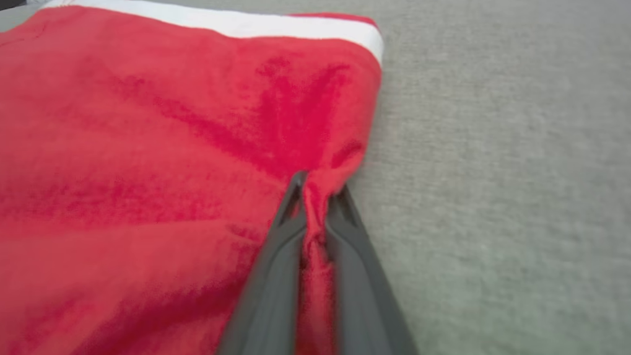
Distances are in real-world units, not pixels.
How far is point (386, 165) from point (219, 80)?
72 millimetres

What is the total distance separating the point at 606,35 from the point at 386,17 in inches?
4.06

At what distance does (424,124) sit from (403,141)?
0.012 m

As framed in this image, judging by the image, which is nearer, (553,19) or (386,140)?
(386,140)

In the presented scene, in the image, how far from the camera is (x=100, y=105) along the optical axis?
0.365 ft

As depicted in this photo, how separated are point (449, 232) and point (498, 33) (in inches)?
4.41

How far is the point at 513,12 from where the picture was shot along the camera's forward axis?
0.149m

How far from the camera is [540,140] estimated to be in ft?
0.321

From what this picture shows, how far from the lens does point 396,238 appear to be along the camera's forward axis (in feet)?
0.285

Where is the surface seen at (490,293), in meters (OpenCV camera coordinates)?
(0.044, 0.029, 0.075)

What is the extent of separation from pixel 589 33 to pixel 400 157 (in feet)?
0.385

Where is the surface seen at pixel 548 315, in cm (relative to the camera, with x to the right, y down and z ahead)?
(5.5, 3.3, 7.0)

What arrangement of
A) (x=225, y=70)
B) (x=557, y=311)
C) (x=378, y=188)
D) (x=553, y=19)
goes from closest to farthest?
(x=557, y=311) → (x=378, y=188) → (x=225, y=70) → (x=553, y=19)

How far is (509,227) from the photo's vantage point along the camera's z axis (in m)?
0.083

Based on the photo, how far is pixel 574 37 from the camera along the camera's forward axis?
129 millimetres

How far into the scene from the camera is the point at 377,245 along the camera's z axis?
8.7cm

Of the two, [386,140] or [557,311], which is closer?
[557,311]

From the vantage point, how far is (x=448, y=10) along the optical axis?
15.9cm

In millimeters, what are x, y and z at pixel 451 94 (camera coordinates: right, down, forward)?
(54, -33, 117)

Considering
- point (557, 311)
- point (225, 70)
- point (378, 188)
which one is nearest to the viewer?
point (557, 311)

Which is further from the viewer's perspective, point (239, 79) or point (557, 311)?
point (239, 79)

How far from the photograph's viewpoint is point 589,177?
0.288ft

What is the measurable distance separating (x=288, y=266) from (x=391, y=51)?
0.115 m
